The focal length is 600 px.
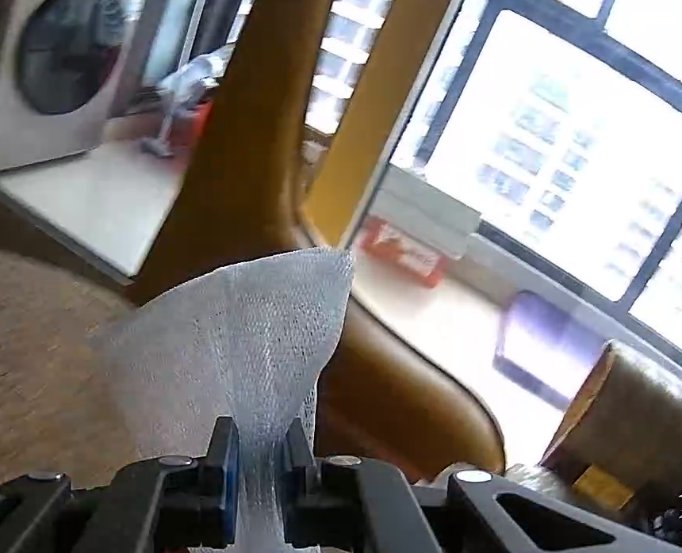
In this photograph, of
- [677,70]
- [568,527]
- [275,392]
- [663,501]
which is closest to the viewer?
[568,527]

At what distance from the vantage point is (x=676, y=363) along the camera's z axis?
7.486 feet

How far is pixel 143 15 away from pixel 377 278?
1.296 metres

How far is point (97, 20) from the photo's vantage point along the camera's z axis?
1.656m

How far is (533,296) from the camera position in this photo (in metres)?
2.355

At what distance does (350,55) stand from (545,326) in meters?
1.348

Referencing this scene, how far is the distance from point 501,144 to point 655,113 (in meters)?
0.661

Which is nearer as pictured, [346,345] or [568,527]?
[568,527]

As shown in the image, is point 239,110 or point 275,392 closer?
point 275,392

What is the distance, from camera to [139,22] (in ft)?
6.339

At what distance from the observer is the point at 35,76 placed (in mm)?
1524

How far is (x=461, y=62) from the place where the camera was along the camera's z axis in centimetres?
223.9

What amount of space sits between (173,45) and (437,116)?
111.9 centimetres

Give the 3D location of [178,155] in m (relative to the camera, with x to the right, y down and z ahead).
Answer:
(-0.653, -0.498, 2.324)

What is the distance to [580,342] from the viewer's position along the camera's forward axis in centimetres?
226.4

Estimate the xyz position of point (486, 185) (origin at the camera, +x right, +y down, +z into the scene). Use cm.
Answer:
(60.2, -36.9, 237.0)

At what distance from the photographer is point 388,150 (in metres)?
0.965

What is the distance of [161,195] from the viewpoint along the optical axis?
6.550ft

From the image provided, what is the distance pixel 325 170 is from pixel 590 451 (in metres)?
0.601

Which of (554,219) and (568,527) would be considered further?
(554,219)

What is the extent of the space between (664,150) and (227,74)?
77.95 inches

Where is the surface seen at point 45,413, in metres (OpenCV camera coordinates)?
(-0.226, 0.107, 0.409)

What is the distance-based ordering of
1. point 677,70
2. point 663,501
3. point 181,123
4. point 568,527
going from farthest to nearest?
point 181,123, point 677,70, point 663,501, point 568,527
